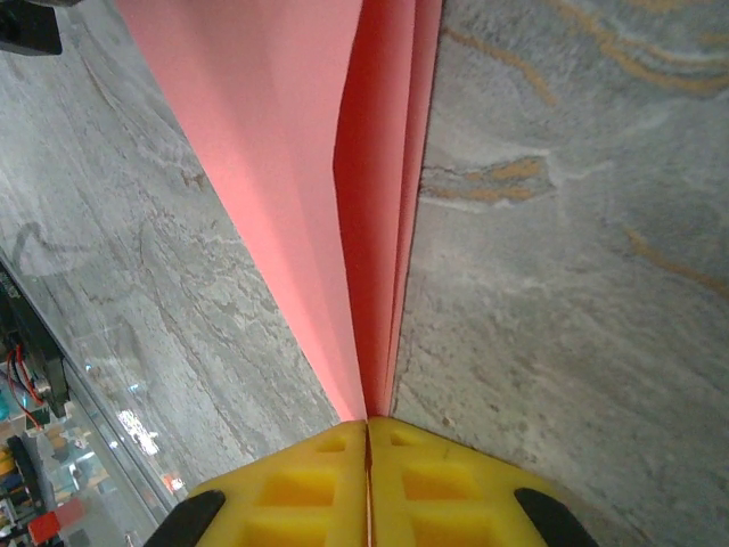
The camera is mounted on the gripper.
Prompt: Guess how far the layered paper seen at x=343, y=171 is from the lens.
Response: 8.0 centimetres

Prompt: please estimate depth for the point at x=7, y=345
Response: 35.1 centimetres

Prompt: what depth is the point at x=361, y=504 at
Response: 6.1 centimetres

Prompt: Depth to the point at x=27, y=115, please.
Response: 20.4 centimetres

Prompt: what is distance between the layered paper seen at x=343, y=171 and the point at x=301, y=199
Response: 1.4 centimetres

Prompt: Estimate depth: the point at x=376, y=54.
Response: 6.8 centimetres

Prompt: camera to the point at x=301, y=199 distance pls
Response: 9.1 centimetres

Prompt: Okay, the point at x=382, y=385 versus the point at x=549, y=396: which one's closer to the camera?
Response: the point at x=549, y=396

